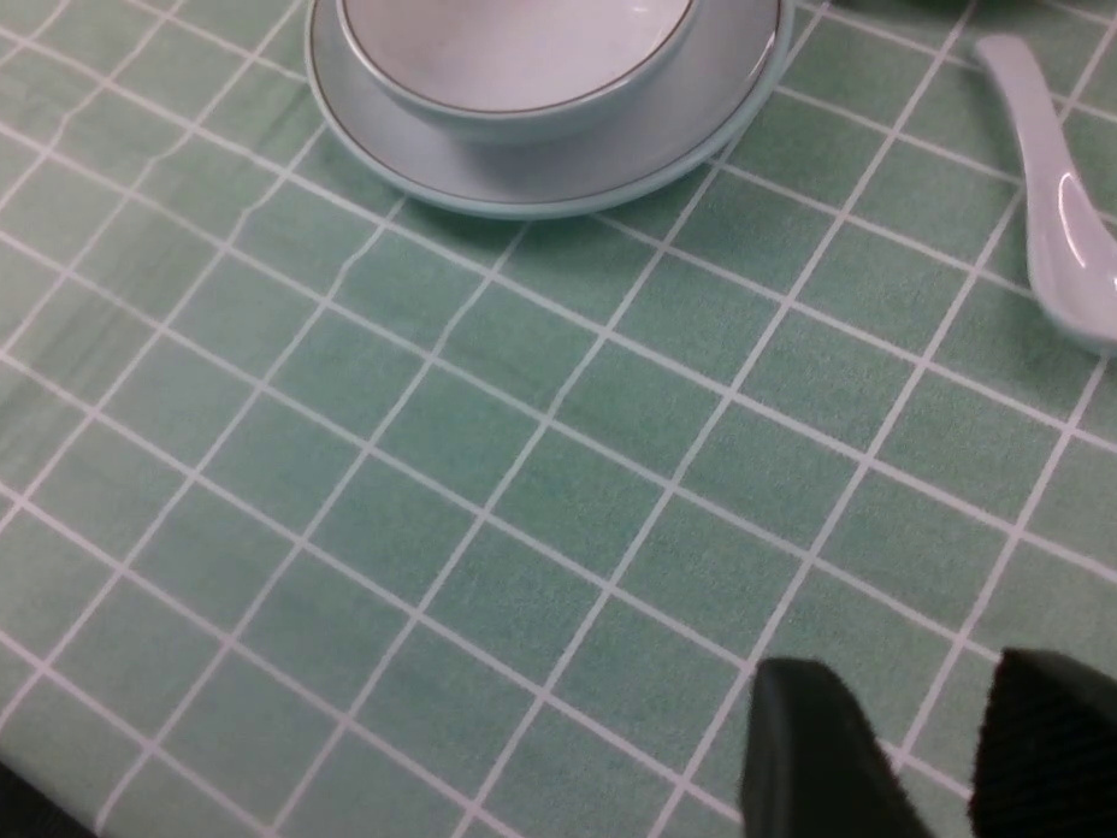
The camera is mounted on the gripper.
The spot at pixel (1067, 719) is nine inches above the work surface.
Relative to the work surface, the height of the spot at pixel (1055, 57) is zero inches.
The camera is thirteen inches above the work surface.
